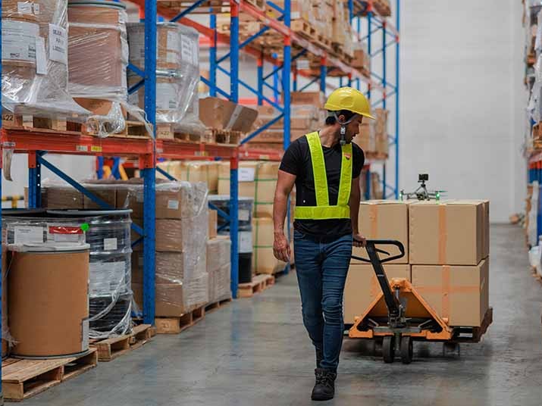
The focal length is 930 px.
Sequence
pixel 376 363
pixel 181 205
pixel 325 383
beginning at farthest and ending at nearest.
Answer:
pixel 181 205
pixel 376 363
pixel 325 383

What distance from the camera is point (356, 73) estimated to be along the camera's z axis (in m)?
18.0

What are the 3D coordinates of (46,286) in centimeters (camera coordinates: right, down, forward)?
(-146, 55, 610)

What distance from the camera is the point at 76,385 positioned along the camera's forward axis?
6168mm

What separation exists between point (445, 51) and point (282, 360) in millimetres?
19647

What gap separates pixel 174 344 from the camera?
774 centimetres

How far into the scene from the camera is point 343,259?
565 cm

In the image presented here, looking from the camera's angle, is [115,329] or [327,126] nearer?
[327,126]

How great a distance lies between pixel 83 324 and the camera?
20.9ft

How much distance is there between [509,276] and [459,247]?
19.8ft

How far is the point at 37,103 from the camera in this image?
585cm

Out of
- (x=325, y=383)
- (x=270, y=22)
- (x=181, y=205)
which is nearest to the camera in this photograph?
(x=325, y=383)

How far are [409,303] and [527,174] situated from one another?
56.1 ft

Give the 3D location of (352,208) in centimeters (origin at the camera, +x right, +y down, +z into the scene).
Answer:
(51, 4, 591)

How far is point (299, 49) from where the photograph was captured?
1554 cm

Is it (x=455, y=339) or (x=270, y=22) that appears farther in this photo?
(x=270, y=22)

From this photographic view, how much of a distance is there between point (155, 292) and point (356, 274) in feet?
6.65

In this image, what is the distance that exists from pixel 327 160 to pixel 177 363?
2190 millimetres

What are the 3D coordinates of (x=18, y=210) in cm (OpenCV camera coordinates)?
(-197, 6, 729)

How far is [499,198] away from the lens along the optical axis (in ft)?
80.6

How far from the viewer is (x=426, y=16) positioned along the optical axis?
83.8ft

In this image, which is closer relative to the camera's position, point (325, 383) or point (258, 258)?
point (325, 383)

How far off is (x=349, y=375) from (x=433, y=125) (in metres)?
19.4
